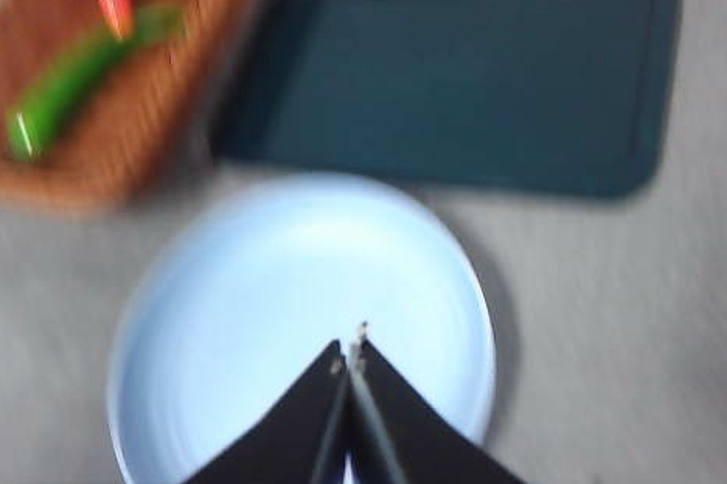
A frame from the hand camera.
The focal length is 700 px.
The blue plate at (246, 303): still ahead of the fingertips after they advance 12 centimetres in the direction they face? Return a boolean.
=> True
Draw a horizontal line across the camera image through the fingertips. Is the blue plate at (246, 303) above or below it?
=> In the camera image, the blue plate at (246, 303) is above the fingertips.
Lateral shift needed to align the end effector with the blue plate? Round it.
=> To line the gripper up with the blue plate, it needs to move 6 centimetres to the left.
